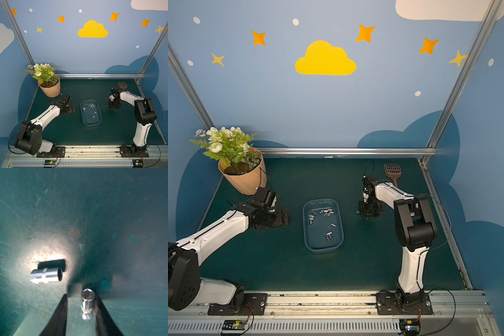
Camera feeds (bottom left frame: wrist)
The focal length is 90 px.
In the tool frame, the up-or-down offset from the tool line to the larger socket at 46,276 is 1.3 inches up.
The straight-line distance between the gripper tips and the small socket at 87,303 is 0.6 inches.
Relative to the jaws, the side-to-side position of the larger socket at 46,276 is 1.1 inches left.
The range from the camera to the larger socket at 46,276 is 3.1 inches.
